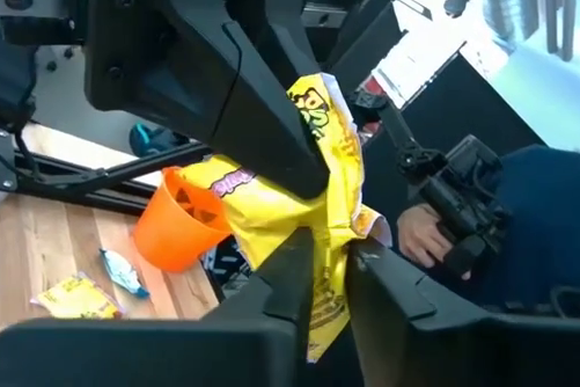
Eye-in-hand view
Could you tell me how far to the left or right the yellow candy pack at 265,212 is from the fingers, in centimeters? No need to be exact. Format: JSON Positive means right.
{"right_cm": -2}
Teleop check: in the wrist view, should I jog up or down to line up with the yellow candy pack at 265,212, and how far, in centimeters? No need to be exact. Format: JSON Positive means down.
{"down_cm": -1}
